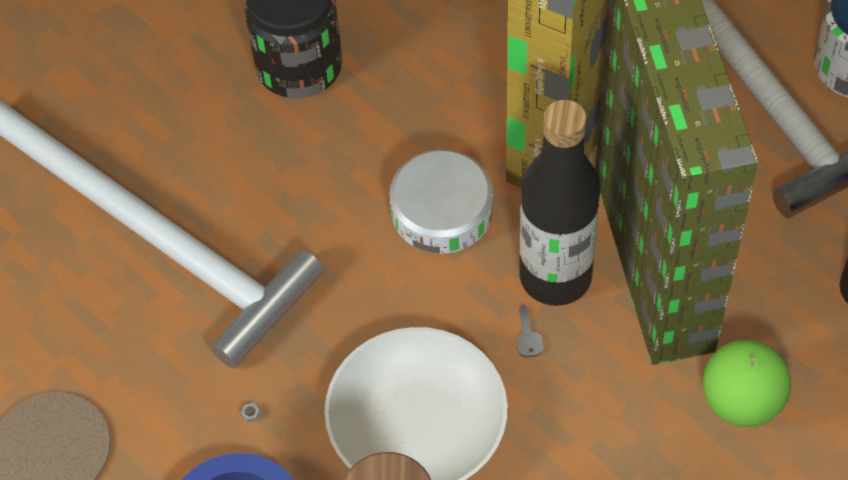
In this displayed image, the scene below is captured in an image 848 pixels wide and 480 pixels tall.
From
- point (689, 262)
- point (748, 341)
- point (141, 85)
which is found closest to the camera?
point (689, 262)

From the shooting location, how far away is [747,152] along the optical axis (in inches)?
50.12

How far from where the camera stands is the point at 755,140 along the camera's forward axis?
161.6 cm

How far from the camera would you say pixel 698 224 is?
132.7 centimetres

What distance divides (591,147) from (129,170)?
394 millimetres

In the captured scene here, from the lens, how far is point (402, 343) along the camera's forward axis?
1509 mm

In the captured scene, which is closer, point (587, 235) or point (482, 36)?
point (587, 235)

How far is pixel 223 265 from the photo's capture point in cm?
154.3

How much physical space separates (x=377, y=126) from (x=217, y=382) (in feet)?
0.895

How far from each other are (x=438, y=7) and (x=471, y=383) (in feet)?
1.242

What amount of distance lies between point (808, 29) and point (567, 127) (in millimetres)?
411

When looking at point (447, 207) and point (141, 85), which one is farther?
point (141, 85)

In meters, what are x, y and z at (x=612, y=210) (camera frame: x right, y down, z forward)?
(0.154, -0.024, 1.551)

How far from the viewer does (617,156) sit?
1.483 m

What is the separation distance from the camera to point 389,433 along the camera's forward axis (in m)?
1.486

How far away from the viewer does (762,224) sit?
61.98 inches

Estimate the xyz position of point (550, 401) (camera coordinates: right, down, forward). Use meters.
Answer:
(0.100, 0.128, 1.500)
